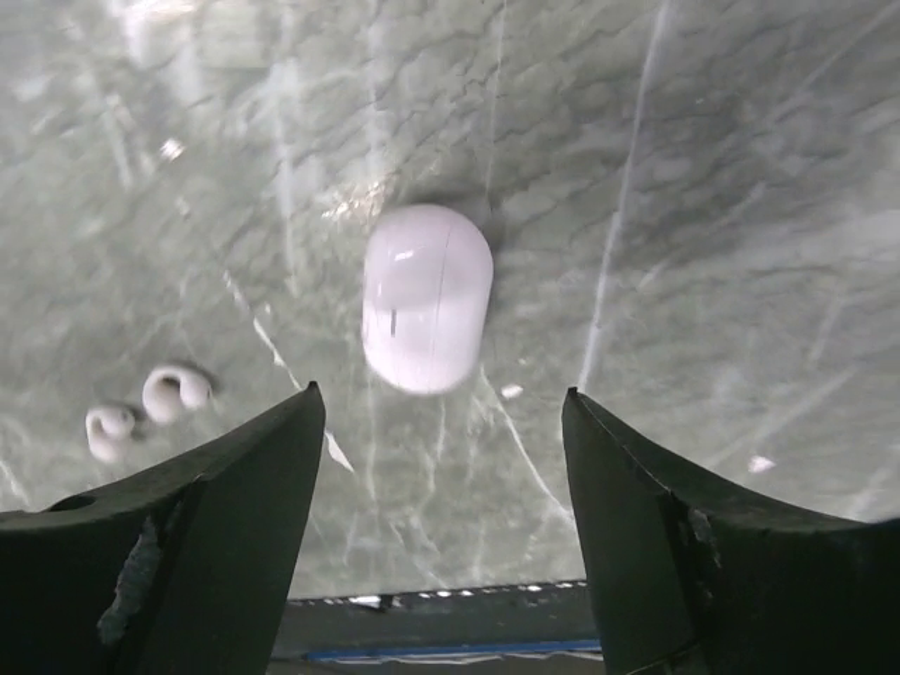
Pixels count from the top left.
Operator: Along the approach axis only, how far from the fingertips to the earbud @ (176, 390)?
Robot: 1.8 inches.
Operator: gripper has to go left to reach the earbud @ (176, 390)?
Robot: Yes.
